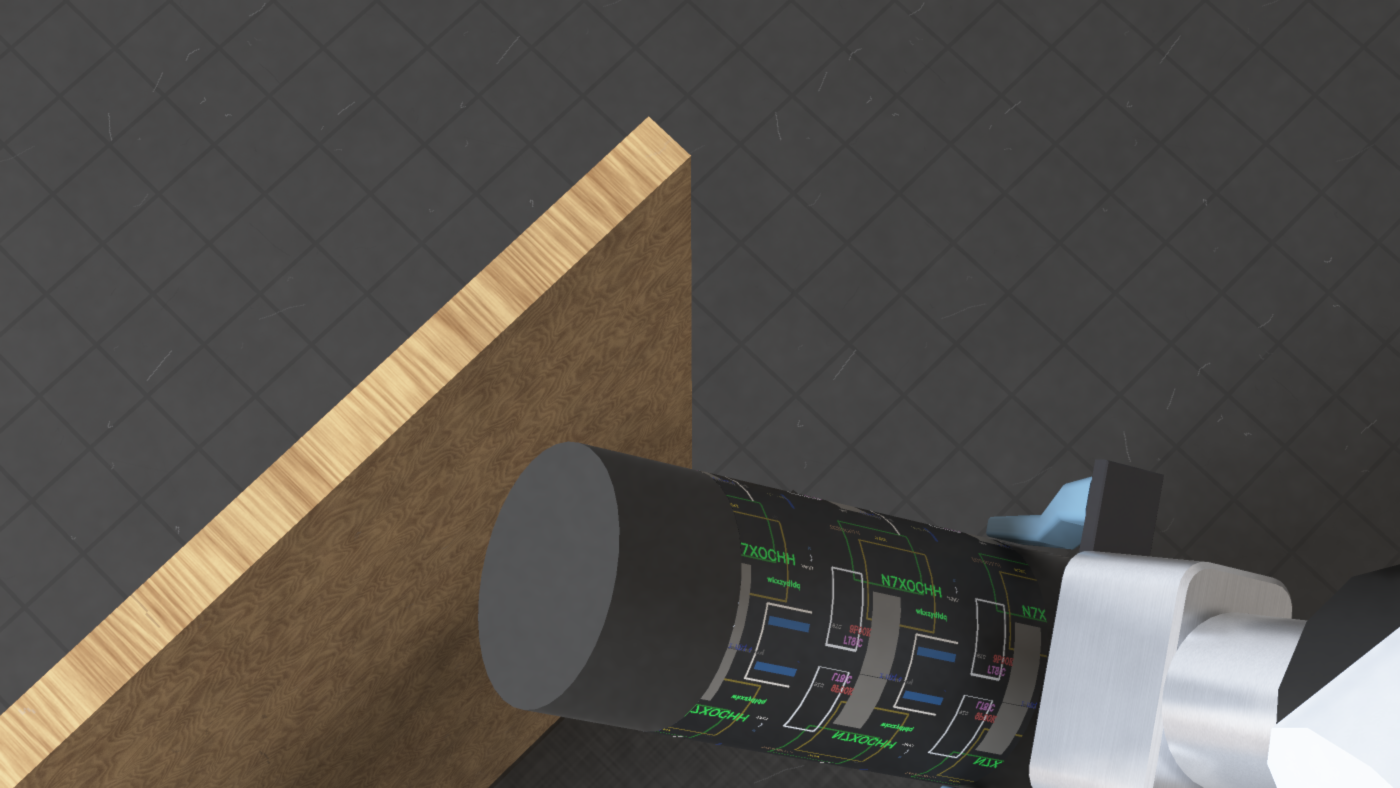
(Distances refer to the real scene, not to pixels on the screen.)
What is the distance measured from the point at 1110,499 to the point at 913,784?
1.038ft

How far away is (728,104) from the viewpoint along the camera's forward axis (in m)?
2.239

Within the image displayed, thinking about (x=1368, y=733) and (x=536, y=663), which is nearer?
(x=1368, y=733)

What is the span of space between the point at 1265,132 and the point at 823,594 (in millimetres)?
1489

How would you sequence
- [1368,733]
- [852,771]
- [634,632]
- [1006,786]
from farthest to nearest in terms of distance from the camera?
[852,771]
[1006,786]
[634,632]
[1368,733]

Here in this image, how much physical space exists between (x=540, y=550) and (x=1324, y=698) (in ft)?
0.789

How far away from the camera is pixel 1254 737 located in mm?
751

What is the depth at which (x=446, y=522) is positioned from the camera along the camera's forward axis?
1.079 m

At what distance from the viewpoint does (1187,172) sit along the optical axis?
222.3cm

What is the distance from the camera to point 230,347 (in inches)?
85.85

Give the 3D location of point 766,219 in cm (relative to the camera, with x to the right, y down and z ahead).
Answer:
(5.0, -13.2, 221.1)

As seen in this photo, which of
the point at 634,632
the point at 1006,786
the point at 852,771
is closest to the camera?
the point at 634,632

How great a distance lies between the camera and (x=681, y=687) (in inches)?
31.72

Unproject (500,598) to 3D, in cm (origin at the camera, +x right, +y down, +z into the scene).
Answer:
(-5.7, 5.8, 83.6)

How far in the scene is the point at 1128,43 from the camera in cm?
225.5

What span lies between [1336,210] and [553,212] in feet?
4.447

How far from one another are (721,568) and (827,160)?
4.733 ft

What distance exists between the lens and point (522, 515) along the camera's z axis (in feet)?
2.740

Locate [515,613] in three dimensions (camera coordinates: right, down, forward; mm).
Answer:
(-52, 62, 827)

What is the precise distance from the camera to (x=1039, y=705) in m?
0.863

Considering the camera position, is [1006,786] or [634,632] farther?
[1006,786]

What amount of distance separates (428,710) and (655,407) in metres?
0.190
